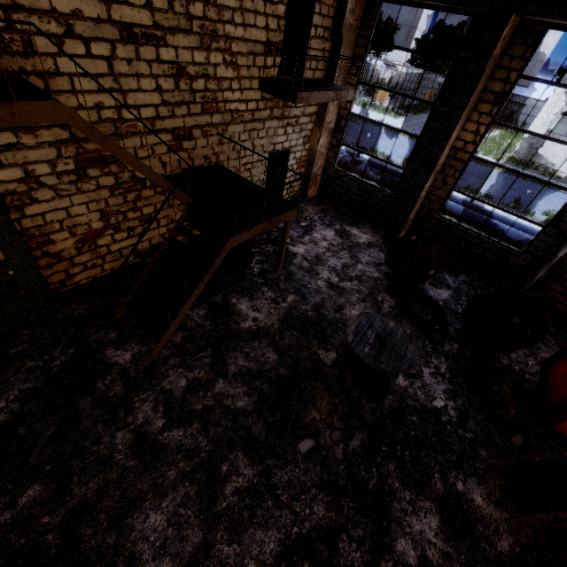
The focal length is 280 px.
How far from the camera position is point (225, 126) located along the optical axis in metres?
7.79

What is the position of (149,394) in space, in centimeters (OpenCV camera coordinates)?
(-256, 212, 541)

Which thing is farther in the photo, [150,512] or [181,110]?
[181,110]

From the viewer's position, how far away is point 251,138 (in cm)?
873

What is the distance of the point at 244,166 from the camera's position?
360 inches

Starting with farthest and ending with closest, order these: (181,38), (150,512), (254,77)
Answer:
1. (254,77)
2. (181,38)
3. (150,512)

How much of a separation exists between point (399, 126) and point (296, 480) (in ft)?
108

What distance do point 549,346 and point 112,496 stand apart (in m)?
11.0

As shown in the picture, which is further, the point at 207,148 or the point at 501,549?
the point at 207,148

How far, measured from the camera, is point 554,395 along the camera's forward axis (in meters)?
6.50

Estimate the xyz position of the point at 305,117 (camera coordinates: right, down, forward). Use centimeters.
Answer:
(77, -592, 1011)

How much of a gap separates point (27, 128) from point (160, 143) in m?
2.47

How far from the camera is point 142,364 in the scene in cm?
582

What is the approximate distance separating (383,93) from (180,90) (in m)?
34.3

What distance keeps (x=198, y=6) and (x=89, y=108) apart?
3.06 meters

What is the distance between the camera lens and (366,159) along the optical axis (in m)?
15.2

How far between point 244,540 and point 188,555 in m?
0.78

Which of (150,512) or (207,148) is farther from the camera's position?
(207,148)

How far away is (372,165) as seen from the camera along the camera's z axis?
1497cm

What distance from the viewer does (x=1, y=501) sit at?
4.00 meters

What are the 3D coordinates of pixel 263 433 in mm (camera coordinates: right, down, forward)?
(-364, 2746, 5184)

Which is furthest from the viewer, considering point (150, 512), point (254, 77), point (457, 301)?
point (457, 301)

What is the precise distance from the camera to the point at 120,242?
7.29 meters
